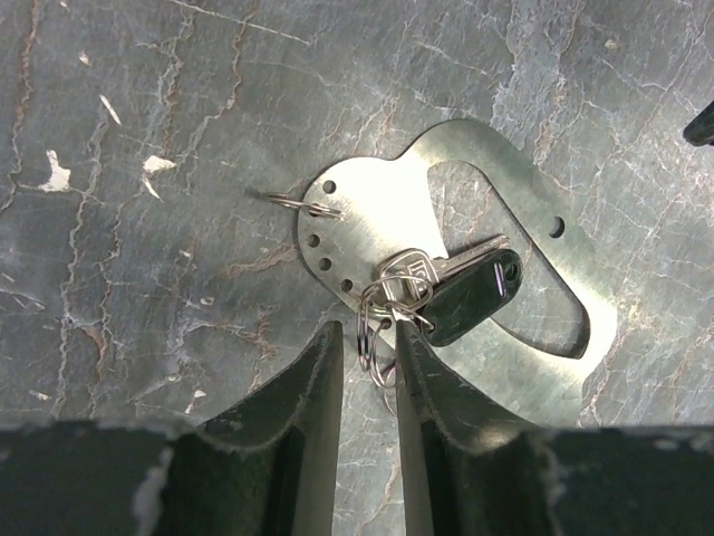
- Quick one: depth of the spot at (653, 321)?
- Roughly 20.9 cm.
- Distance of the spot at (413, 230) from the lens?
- Roughly 16.1 cm.
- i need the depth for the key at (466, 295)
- Roughly 16.5 cm.
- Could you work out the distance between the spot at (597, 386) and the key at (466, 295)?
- Roughly 9.3 cm.
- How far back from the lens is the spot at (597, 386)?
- Roughly 20.9 cm.
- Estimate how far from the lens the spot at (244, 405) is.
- Roughly 8.8 cm.
